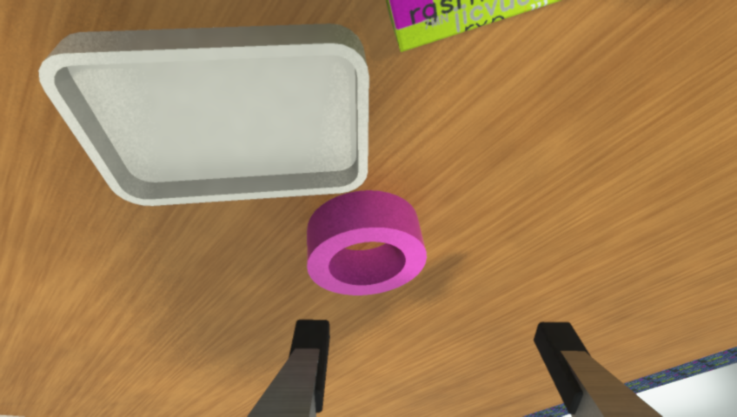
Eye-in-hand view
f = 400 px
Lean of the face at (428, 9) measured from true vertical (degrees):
90
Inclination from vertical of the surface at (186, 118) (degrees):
90
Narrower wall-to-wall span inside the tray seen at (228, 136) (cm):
5
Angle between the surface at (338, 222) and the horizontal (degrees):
90
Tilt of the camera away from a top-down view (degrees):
49
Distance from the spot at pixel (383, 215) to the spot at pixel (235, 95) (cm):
7
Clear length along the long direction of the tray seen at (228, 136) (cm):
8
